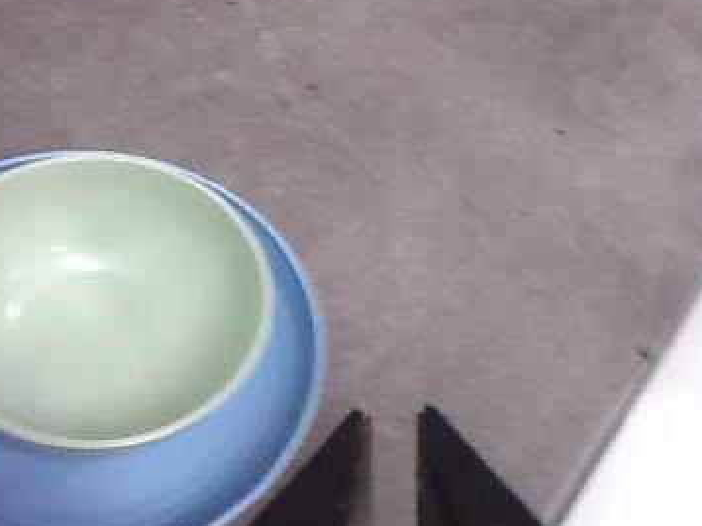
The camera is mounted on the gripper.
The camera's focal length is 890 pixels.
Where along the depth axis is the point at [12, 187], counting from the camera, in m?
Roughly 0.410 m
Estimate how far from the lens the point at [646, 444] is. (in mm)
Roughly 463 mm
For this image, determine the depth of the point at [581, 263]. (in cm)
Roughly 51.7 cm
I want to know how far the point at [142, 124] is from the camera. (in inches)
Roughly 19.5 in
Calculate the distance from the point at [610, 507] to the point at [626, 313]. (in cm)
Roughly 11.7 cm
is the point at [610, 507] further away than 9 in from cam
Yes
